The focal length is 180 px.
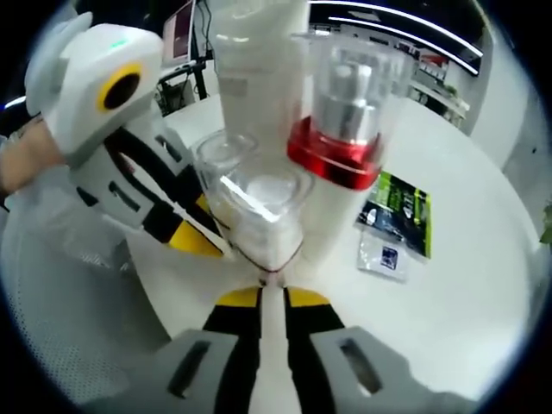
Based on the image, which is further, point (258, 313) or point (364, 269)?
point (364, 269)

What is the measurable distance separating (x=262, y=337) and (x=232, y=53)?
0.623 ft

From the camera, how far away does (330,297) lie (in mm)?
141

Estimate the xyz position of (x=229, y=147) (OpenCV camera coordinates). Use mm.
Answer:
(-19, -26, 74)

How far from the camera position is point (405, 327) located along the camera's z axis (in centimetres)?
11.0

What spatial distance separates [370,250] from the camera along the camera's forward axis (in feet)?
0.539

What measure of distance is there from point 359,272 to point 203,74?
2079 millimetres

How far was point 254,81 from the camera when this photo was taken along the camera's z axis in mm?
63

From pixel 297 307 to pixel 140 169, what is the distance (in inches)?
13.40

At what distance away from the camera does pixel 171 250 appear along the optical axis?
0.561 ft

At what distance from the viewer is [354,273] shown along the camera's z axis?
0.501 ft

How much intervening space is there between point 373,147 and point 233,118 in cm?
6.9

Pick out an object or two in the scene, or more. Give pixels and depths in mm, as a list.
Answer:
- green-black sachet (401, 207): 194 mm
- tube (259, 69): 58 mm
- red-banded bottle (341, 121): 52 mm

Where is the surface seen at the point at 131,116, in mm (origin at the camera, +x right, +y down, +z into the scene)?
(-99, -62, 84)

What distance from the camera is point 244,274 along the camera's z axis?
0.157 m

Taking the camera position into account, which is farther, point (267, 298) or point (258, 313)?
point (267, 298)

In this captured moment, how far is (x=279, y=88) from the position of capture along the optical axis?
0.061 m

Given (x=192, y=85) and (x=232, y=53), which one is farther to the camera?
(x=192, y=85)
